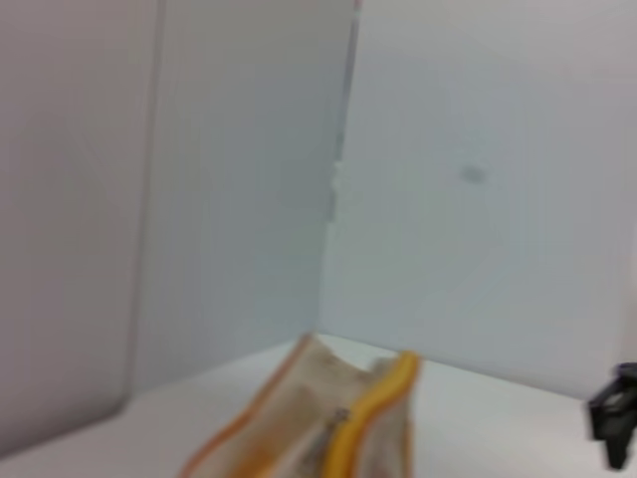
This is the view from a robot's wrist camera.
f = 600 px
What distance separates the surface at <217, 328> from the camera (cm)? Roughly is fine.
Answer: 68 cm.
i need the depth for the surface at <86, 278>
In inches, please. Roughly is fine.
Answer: 20 in.
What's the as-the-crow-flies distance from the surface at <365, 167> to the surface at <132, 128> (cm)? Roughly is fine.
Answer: 44 cm.
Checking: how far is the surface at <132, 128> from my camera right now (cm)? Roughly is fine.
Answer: 52 cm.
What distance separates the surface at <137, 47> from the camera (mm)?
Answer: 510 mm.
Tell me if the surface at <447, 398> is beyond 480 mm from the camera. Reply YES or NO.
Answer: YES.
